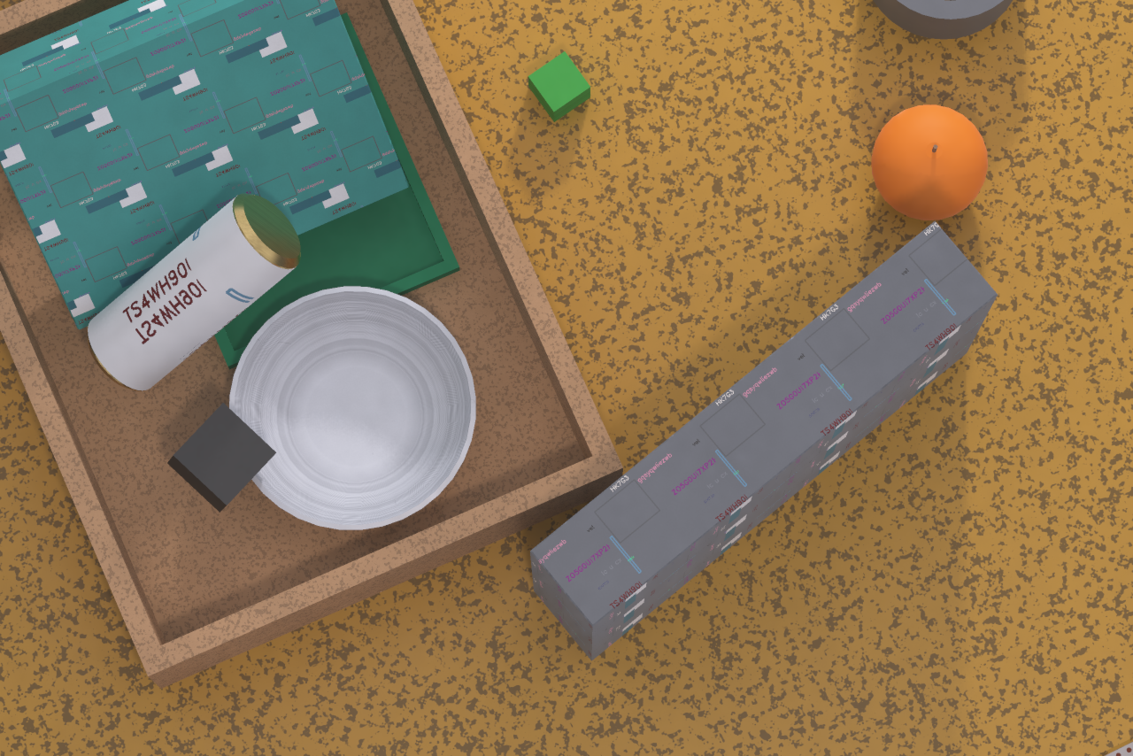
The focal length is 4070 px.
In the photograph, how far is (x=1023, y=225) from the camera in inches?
97.08

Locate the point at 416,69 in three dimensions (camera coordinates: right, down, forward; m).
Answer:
(-0.090, -0.184, 2.429)

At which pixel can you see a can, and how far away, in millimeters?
[194, 292], 2341 millimeters

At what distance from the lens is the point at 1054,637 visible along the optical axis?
95.41 inches

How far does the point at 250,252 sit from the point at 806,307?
1.159ft

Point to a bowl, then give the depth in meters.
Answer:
(356, 406), 2.441 meters

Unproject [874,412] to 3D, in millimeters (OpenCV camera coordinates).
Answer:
(178, 20, 2349)

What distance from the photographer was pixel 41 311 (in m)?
2.46

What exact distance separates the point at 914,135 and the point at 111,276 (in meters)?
0.48

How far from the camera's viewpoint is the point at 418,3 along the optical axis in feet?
8.17

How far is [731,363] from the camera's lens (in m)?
2.45

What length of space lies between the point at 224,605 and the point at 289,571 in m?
0.04

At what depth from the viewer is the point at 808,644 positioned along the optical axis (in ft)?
7.95

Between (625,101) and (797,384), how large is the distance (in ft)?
0.97

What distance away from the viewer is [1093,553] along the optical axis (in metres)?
2.43

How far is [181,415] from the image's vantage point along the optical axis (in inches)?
96.26
